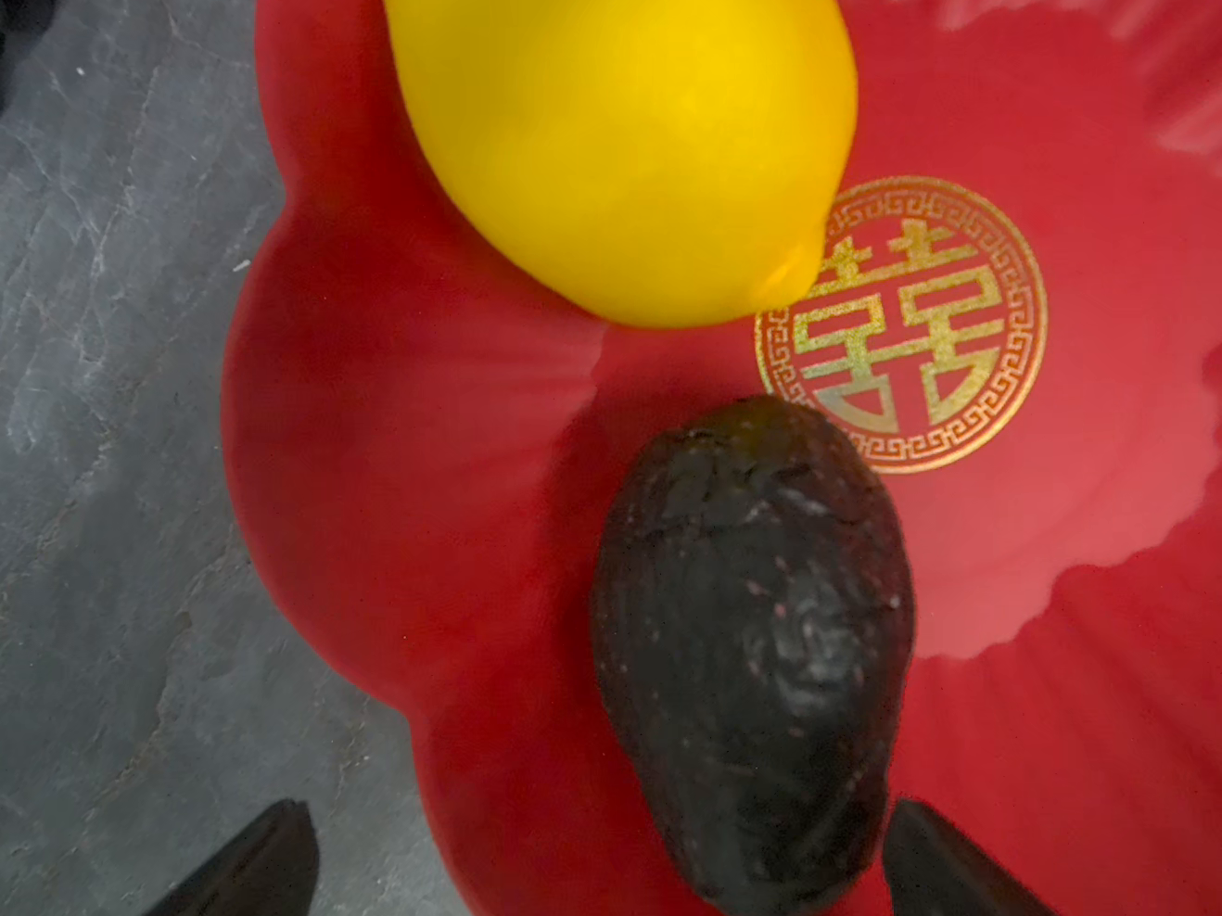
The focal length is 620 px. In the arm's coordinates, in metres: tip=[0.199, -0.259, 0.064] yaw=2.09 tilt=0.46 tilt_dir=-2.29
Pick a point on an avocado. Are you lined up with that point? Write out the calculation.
Avocado: at (753, 605)
Spot straight below the gripper: (616, 773)
Error right in the image ≈ 0.023 m
Error up in the image ≈ 0.032 m
Image right, in the arm's axes = (cos(yaw), sin(yaw)) = (cos(2.09), sin(2.09)) = (-0.496, 0.868)
Image up, in the arm's axes = (-sin(yaw), cos(yaw)) = (-0.868, -0.496)
Move = error right × image right + error up × image up = 0.023 × (-0.496, 0.868) + 0.032 × (-0.868, -0.496) = (-0.039, 0.004) m
New position = tip + move = (0.199, -0.259) + (-0.039, 0.004) = (0.160, -0.255) m
Distance to move = √((-0.039)² + 0.004²) = 0.039 m
Lined up (within 0.02 m)? 0.039 ≥ 0.02, so no
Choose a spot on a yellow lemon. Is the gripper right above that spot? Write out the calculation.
Yellow lemon: at (623, 57)
Spot straight below the gripper: (616, 773)
Error right in the image ≈ 0.004 m
Error up in the image ≈ 0.105 m
Image right, in the arm's axes = (cos(yaw), sin(yaw)) = (cos(2.09), sin(2.09)) = (-0.496, 0.868)
Image up, in the arm's axes = (-sin(yaw), cos(yaw)) = (-0.868, -0.496)
Move = error right × image right + error up × image up = 0.004 × (-0.496, 0.868) + 0.105 × (-0.868, -0.496) = (-0.093, -0.049) m
New position = tip + move = (0.199, -0.259) + (-0.093, -0.049) = (0.106, -0.308) m
Distance to move = √((-0.093)² + (-0.049)²) = 0.105 m
Lined up (within 0.02 m)? 0.105 ≥ 0.02, so no
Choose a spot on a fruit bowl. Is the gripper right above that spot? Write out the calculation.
Fruit bowl: at (1142, 331)
Spot straight below the gripper: (616, 773)
Error right in the image ≈ 0.105 m
Error up in the image ≈ 0.075 m
Image right, in the arm's axes = (cos(yaw), sin(yaw)) = (cos(2.09), sin(2.09)) = (-0.496, 0.868)
Image up, in the arm's axes = (-sin(yaw), cos(yaw)) = (-0.868, -0.496)
Move = error right × image right + error up × image up = 0.105 × (-0.496, 0.868) + 0.075 × (-0.868, -0.496) = (-0.117, 0.054) m
New position = tip + move = (0.199, -0.259) + (-0.117, 0.054) = (0.082, -0.205) m
Distance to move = √((-0.117)² + 0.054²) = 0.129 m
Lined up (within 0.02 m)? 0.129 ≥ 0.02, so no
